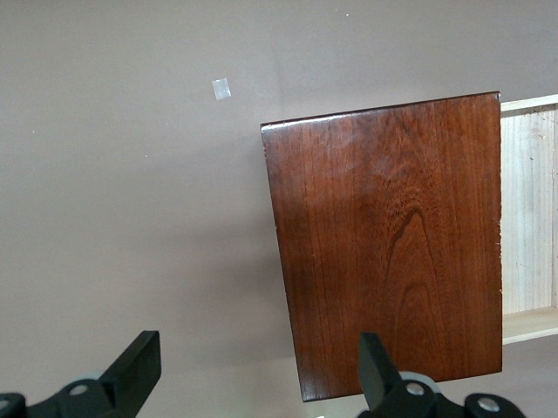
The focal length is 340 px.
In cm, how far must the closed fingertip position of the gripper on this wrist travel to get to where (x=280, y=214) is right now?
21.5

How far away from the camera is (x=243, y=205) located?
0.578 m

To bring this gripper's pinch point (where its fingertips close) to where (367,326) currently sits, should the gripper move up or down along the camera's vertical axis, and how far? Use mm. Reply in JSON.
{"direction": "down", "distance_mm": 73}

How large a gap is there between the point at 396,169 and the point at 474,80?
317 millimetres

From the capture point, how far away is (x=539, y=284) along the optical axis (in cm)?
50.2

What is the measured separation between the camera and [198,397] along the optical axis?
0.647 metres

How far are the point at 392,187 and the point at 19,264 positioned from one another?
2.060 feet

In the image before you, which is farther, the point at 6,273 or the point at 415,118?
the point at 6,273

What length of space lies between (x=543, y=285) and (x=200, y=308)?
55.4 centimetres

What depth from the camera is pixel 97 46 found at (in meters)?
0.520

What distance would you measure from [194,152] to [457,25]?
46.8cm

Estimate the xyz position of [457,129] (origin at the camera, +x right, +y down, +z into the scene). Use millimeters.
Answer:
(188, -89, 359)

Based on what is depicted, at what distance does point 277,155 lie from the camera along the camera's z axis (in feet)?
1.174

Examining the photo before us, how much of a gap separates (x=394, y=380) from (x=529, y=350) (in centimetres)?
73.2

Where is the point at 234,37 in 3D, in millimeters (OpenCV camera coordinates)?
(-73, -273, 525)

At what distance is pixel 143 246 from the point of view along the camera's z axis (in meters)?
0.586

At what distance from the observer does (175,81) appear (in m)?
0.534

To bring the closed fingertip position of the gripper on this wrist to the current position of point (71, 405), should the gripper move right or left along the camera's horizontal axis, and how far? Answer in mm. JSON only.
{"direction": "left", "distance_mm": 52}

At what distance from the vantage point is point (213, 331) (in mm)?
621

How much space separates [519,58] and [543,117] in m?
0.157

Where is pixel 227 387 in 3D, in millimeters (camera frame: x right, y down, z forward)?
(-105, 337, 646)

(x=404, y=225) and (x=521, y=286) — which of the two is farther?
(x=521, y=286)

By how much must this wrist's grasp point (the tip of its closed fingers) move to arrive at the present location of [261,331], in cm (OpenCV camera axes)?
(-2.6, 15.8, 46.0)

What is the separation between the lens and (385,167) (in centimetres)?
36.4

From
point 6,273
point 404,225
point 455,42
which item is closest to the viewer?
point 404,225

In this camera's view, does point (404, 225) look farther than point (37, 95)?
No

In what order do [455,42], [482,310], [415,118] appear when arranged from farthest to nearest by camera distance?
1. [455,42]
2. [482,310]
3. [415,118]
